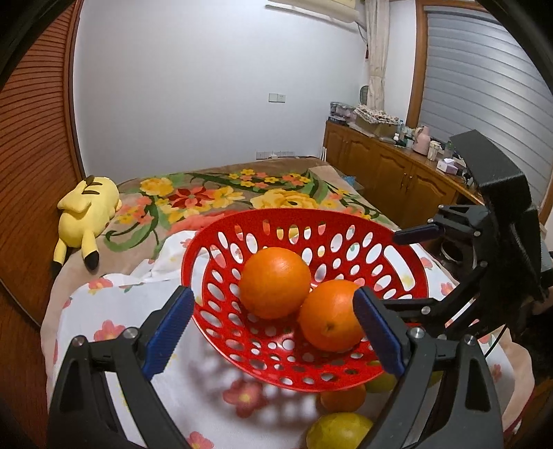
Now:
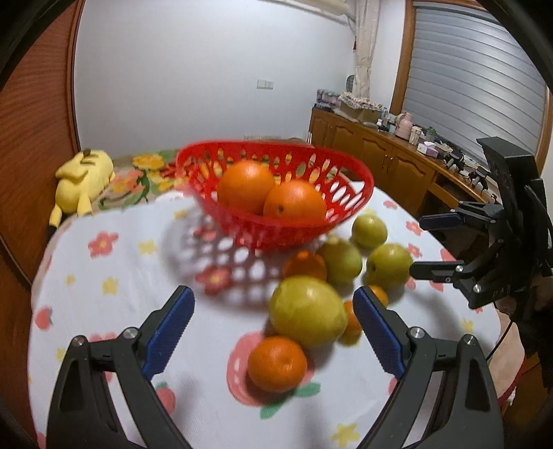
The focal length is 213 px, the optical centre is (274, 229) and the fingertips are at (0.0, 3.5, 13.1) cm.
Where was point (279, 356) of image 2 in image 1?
out of view
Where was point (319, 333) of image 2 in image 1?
out of view
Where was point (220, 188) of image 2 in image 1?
[243, 285]
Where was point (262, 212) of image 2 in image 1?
[297, 320]
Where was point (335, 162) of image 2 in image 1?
[378, 237]
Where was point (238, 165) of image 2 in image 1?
[264, 255]
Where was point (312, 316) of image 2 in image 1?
out of view
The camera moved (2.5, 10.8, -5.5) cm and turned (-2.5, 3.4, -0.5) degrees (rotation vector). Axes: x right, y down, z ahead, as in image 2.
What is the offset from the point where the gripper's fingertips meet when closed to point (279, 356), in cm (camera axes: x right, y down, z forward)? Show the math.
In image 1: out of view, so can't triangulate
Depth by eye ≈ 13.2 cm
Right of the camera ≈ 0.4 cm
Down from the camera ≈ 9.0 cm
From the fingertips = (right, down, depth) - fingertips = (0.4, 9.0, 13.2) - (0.0, 3.5, 13.1) = (0.4, 5.5, 0.1) cm
Would the fingertips close on that exact spot? no
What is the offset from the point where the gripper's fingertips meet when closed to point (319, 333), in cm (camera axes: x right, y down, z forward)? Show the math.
In image 1: out of view, so can't triangulate
Depth by eye ≈ 14.5 cm
Right of the camera ≈ 3.4 cm
Down from the camera ≈ 7.9 cm
From the fingertips = (right, down, depth) - fingertips = (3.4, 7.9, 14.5) - (0.0, 3.5, 13.1) = (3.4, 4.4, 1.4) cm
Would the fingertips close on that exact spot? no
